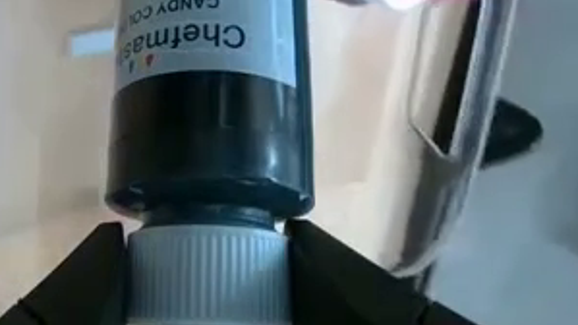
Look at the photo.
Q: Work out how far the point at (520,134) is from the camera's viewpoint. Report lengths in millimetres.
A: 459
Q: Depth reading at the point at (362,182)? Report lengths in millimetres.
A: 426
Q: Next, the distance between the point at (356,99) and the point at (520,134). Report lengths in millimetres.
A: 135
